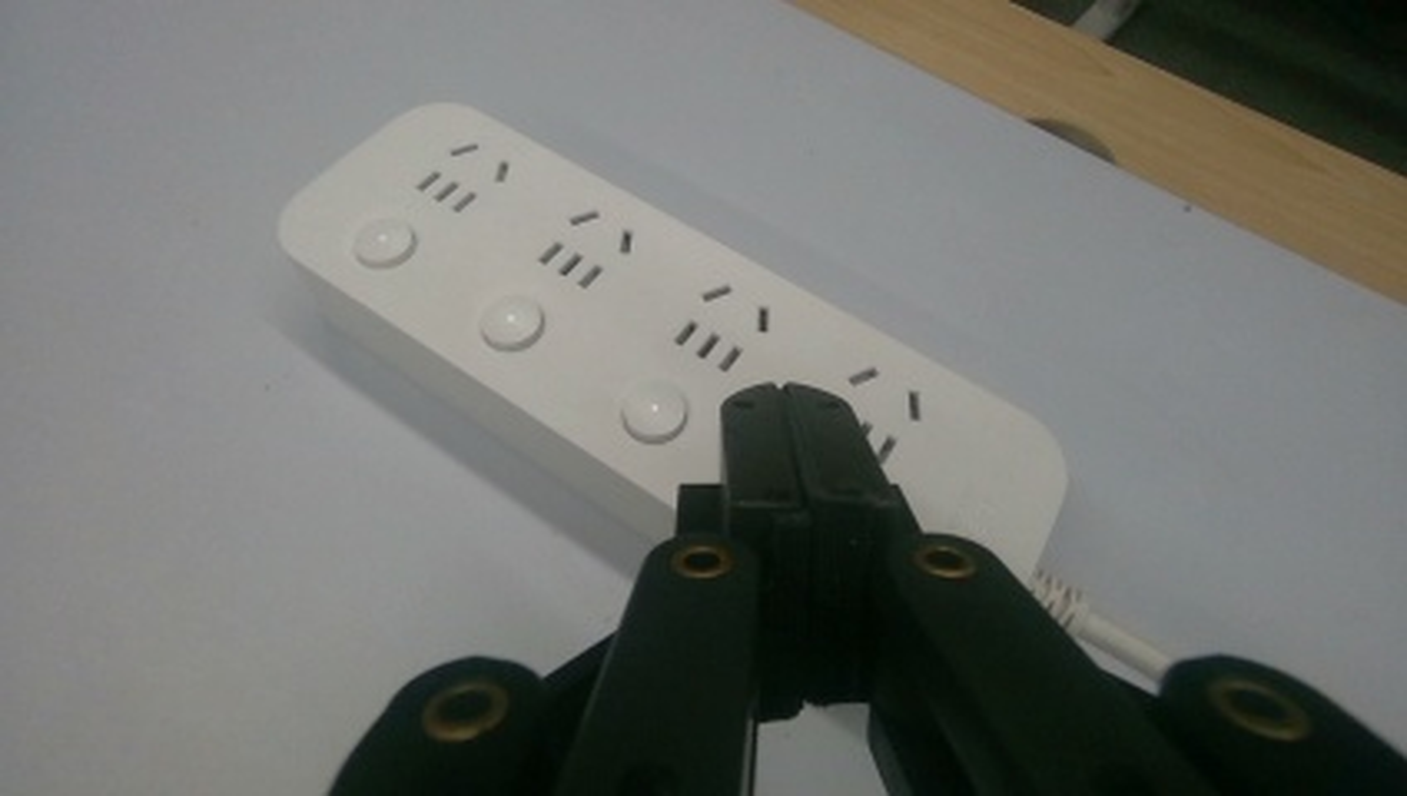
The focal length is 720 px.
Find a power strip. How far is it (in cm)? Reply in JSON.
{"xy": [582, 323], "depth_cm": 17.4}
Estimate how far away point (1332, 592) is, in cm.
18.9
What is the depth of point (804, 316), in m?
0.179
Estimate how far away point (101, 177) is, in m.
0.227
